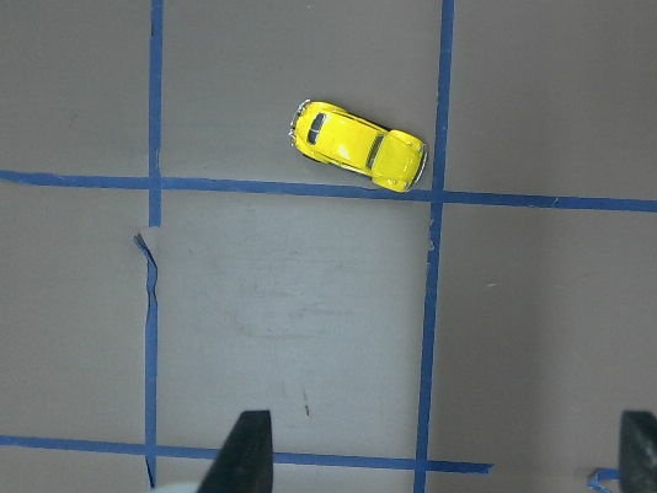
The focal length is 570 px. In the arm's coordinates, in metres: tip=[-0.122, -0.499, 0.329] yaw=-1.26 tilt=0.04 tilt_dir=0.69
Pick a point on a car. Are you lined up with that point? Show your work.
Car: at (332, 137)
Going straight down, the gripper lands at: (417, 258)
Gap right in the image ≈ -0.067 m
Gap up in the image ≈ 0.102 m
Image right, in the arm's axes = (cos(yaw), sin(yaw)) = (cos(-1.26), sin(-1.26)) = (0.306, -0.952)
Image up, in the arm's axes = (-sin(yaw), cos(yaw)) = (0.952, 0.306)
Move = gap right · image right + gap up · image up = -0.067 · (0.306, -0.952) + 0.102 · (0.952, 0.306) = (0.077, 0.095) m
Target = tip + move = (-0.122, -0.499) + (0.077, 0.095) = (-0.045, -0.404) m
Distance to move = √(0.077² + 0.095²) = 0.122 m
Lined up (within 0.02 m)? 0.122 ≥ 0.02, so no
